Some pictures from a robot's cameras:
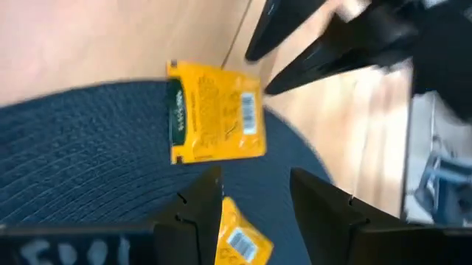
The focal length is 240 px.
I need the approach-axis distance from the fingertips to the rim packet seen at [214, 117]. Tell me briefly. The rim packet seen at [214, 117] is 0.058 meters ahead.
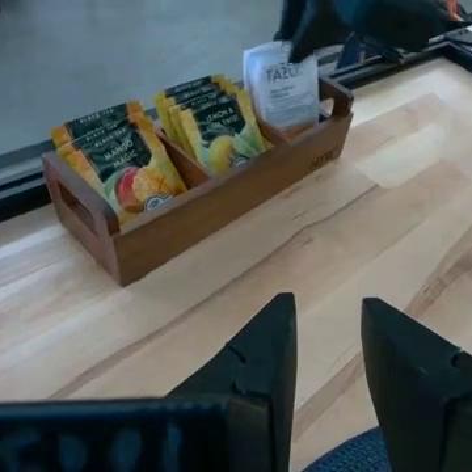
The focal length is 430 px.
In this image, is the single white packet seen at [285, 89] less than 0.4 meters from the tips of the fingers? Yes.
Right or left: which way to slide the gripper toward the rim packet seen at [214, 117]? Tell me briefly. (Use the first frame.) My answer: left.
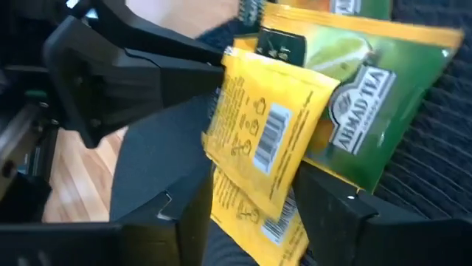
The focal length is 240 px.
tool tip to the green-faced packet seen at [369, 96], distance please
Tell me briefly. roughly 0.055 meters
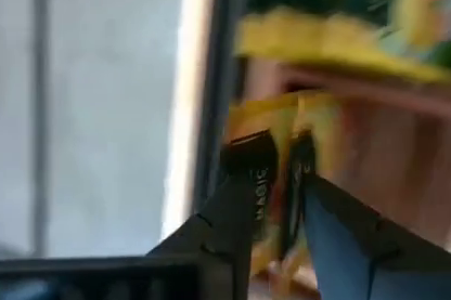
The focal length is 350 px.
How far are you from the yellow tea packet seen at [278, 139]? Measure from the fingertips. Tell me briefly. The gap is 0.016 meters.
